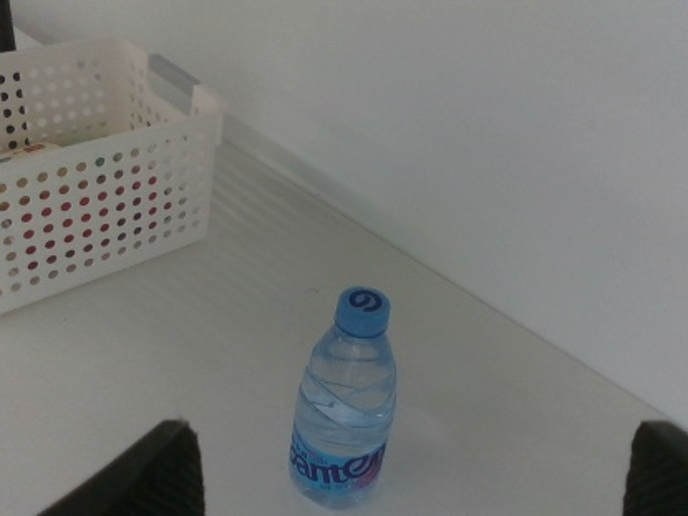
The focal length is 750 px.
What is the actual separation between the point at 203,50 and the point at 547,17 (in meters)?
0.443

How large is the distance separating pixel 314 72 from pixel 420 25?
0.148 meters

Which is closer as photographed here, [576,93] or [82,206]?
[576,93]

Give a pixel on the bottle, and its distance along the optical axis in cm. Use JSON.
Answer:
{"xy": [342, 410], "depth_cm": 45.0}

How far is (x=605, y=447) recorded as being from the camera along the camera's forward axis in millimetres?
599

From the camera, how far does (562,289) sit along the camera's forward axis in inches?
25.44

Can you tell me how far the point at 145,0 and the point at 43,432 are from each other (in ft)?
1.837

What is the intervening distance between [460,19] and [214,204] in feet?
1.109

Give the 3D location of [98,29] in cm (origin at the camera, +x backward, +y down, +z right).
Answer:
(-100.6, -29.9, -32.0)

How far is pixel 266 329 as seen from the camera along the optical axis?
2.184 ft

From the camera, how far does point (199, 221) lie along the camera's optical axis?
0.723 meters

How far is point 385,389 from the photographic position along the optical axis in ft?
1.484

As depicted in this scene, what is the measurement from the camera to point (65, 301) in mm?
662

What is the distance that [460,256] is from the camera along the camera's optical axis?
2.348 ft

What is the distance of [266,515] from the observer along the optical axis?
0.516 meters

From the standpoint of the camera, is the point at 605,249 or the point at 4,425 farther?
the point at 605,249

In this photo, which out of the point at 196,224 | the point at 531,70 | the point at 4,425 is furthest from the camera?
the point at 196,224

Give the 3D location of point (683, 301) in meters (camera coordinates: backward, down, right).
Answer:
(-0.572, 0.033, 0.264)
